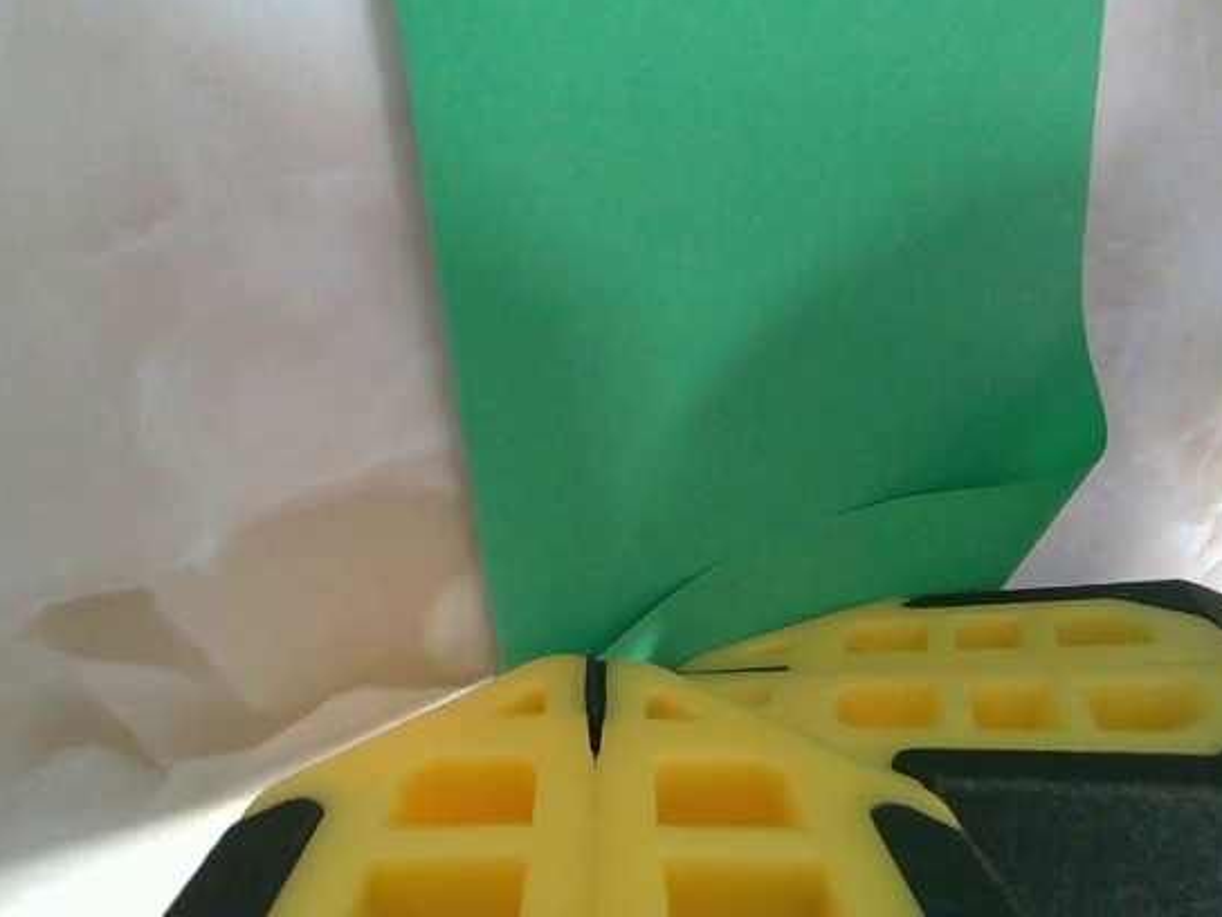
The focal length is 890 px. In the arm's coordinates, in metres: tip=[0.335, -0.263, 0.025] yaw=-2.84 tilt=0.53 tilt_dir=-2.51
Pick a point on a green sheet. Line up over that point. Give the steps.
Green sheet: at (751, 95)
Spot straight below the gripper: (550, 655)
Gap right in the picture: about 0.024 m
Gap up in the picture: about 0.063 m
Picture right, in the arm's axes = (cos(yaw), sin(yaw)) = (cos(-2.84), sin(-2.84)) = (-0.955, -0.297)
Picture up, in the arm's axes = (-sin(yaw), cos(yaw)) = (0.297, -0.955)
Move = gap right * picture right + gap up * picture up = 0.024 * (-0.955, -0.297) + 0.063 * (0.297, -0.955) = (-0.004, -0.067) m
Target = tip + move = (0.335, -0.263) + (-0.004, -0.067) = (0.331, -0.330) m
Distance to move = sqrt((-0.004)^2 + (-0.067)^2) = 0.067 m
Lined up to begin with (within 0.02 m)? 0.067 >= 0.02, so no
